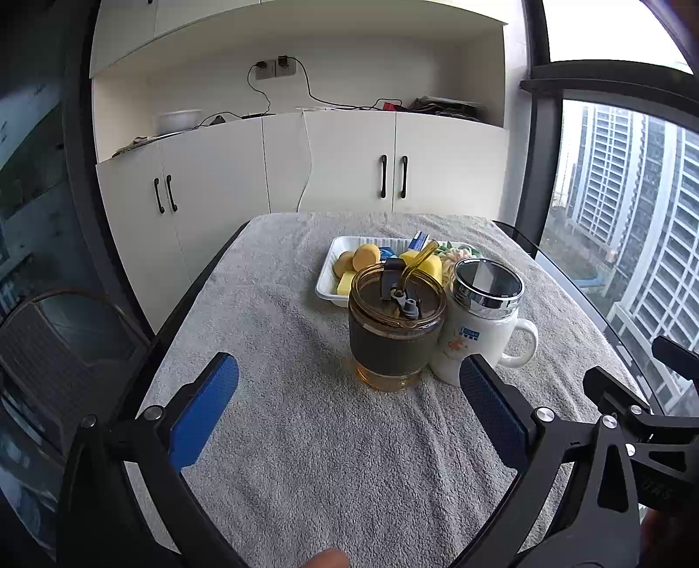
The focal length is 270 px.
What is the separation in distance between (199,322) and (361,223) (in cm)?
43.8

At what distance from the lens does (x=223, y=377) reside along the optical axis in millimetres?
94

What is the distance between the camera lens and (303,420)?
0.772 feet

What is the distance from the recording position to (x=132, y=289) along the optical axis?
3.139 feet

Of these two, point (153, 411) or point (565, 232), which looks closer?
point (153, 411)

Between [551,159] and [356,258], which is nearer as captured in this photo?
[356,258]

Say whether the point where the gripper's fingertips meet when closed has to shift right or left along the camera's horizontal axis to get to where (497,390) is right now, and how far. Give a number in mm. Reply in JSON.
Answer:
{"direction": "right", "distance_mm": 53}

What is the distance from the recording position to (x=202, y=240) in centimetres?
84.7

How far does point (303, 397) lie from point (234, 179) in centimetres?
71.3

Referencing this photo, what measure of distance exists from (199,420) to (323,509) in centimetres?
16.9

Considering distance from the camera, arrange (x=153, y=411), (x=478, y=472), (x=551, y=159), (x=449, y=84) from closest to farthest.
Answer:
1. (x=153, y=411)
2. (x=478, y=472)
3. (x=551, y=159)
4. (x=449, y=84)

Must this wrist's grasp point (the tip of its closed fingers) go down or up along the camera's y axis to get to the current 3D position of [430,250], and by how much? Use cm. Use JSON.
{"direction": "up", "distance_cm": 5.8}

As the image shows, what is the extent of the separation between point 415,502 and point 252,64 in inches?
54.14

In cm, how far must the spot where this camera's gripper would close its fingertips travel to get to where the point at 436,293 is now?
13.6

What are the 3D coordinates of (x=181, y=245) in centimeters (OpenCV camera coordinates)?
(-60.8, -12.5, 85.2)

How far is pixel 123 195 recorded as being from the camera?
2.373ft

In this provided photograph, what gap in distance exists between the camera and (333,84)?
2.996ft

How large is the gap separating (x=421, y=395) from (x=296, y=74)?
1.20 metres

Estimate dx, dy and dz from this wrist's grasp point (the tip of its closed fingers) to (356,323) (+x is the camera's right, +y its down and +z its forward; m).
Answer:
(0.008, 0.002, 0.093)

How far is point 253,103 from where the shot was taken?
93.2 cm

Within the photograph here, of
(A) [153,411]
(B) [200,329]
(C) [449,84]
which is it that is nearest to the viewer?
(A) [153,411]

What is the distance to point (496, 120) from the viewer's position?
68.0 cm

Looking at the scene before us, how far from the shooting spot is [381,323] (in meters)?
0.21

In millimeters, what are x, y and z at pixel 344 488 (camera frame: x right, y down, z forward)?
(-2, 176, 177)

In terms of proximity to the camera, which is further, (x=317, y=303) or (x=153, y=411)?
(x=317, y=303)

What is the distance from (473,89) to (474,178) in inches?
16.71

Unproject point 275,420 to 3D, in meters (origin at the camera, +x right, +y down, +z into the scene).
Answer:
(-0.071, 0.140, 0.233)
